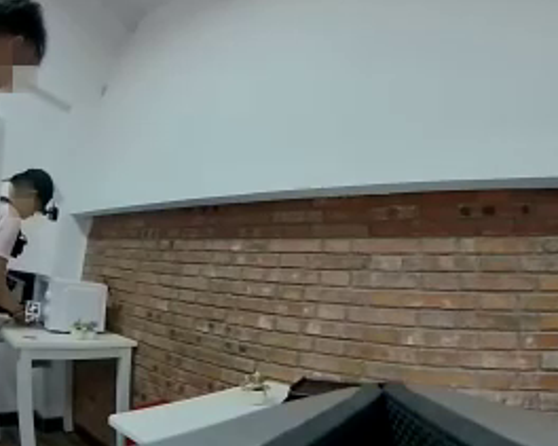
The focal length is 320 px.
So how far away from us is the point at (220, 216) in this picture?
148.7 centimetres
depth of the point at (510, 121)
74.0 centimetres
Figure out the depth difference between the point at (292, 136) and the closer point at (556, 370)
56.3 centimetres
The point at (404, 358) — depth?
88.7 centimetres
